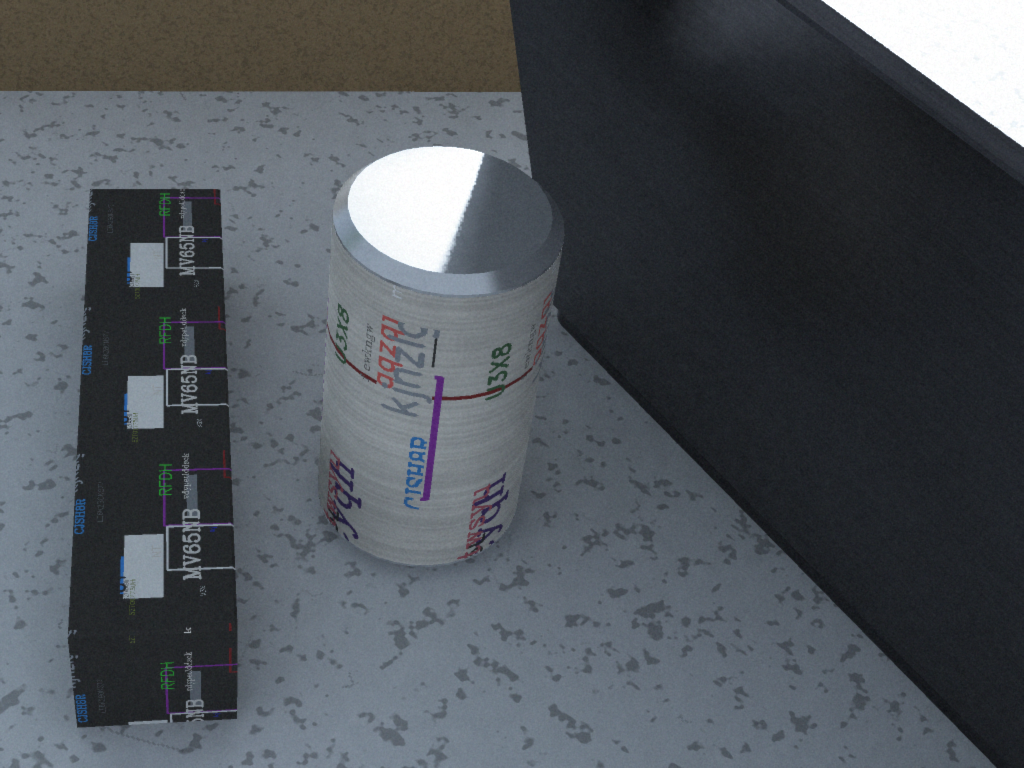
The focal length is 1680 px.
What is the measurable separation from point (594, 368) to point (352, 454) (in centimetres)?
13.5

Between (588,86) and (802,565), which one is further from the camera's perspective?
(802,565)

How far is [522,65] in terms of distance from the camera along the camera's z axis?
0.531 metres

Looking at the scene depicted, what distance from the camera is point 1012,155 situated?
1.147 ft

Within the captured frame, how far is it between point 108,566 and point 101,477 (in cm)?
3.4

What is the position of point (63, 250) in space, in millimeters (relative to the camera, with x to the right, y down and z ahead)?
(-167, -50, 625)

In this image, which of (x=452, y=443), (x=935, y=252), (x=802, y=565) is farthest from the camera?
(x=802, y=565)

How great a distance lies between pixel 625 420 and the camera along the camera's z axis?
1.952 ft

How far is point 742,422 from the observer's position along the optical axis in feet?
1.744

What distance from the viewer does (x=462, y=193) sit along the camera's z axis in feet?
1.569

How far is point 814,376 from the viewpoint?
472mm

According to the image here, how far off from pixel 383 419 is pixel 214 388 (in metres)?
0.065

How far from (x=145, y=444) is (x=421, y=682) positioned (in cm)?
10.9

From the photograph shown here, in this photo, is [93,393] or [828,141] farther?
[93,393]

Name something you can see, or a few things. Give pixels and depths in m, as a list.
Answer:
- can (433, 351): 0.466 m

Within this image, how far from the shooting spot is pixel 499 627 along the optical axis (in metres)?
0.522

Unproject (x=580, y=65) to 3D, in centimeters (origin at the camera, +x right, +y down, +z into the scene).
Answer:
(2.0, -9.4, 49.5)

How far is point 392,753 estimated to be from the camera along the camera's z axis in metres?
0.484
